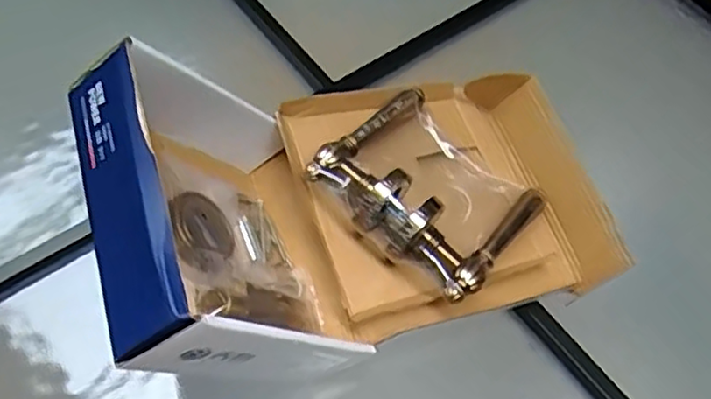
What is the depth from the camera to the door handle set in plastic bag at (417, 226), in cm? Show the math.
Edges: (321, 145), (482, 285)
True size parallel to the image plane ~ 15.9 cm
Size in pixels = sqrt((482 - 321)**2 + (285 - 145)**2) = 213 px
Focal length ~ 670 px
Distance from the camera = focal length * true size / size in pixels = 670 * 15.9 / 213 = 50.0 cm
